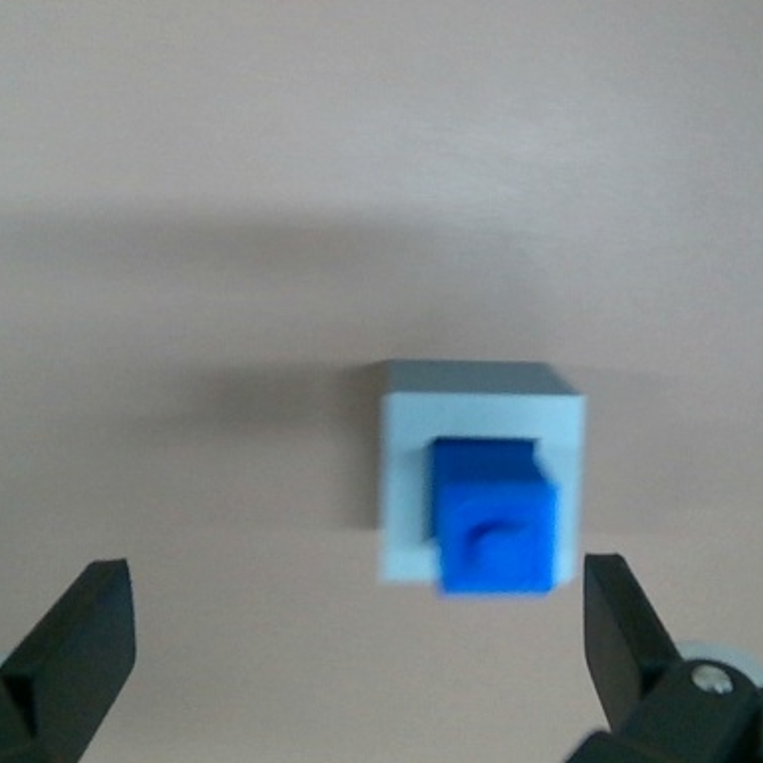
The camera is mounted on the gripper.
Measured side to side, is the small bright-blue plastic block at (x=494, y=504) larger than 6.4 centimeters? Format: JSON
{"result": false}
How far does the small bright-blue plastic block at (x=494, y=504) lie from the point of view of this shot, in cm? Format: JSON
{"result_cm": 29.7}
